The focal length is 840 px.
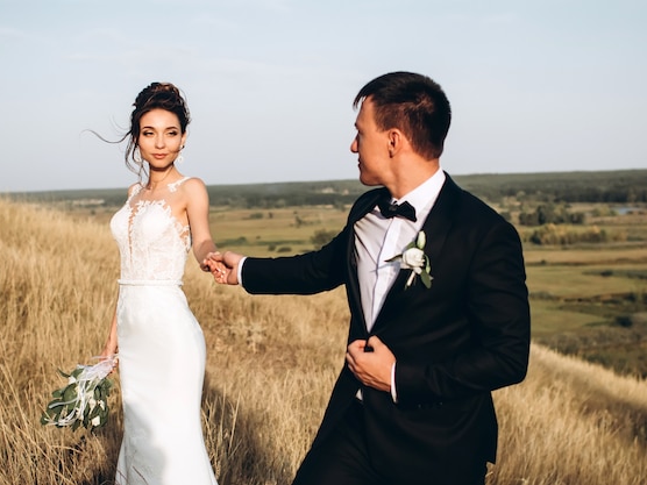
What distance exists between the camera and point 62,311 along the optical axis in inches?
369

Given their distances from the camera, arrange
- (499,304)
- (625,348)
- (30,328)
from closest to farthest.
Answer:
1. (499,304)
2. (30,328)
3. (625,348)

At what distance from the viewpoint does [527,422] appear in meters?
9.04

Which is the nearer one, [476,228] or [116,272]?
[476,228]

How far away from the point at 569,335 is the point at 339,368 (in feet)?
220

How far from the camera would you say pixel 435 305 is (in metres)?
3.26

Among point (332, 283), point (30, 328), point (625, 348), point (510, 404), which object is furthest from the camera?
point (625, 348)

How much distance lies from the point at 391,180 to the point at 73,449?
2.89 meters

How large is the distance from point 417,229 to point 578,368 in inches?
807

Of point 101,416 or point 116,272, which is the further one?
point 116,272

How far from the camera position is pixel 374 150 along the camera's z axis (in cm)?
348

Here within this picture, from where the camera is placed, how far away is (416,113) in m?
3.38

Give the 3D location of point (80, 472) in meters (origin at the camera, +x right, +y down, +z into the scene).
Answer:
(-1.51, 1.43, 5.25)

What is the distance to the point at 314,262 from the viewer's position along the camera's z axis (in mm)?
3989

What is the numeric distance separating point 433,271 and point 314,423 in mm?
4329

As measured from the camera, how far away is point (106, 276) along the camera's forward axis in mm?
11796

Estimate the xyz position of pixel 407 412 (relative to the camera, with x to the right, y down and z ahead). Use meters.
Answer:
(0.33, 0.67, 3.34)

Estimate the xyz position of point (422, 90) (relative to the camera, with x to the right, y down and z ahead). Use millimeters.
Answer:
(399, -611, 3373)

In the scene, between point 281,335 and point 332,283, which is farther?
point 281,335

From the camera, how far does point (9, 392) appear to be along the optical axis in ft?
23.5

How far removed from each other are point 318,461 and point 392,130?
139cm

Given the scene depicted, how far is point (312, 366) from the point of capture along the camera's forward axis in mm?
10385

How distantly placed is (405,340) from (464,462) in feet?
1.78
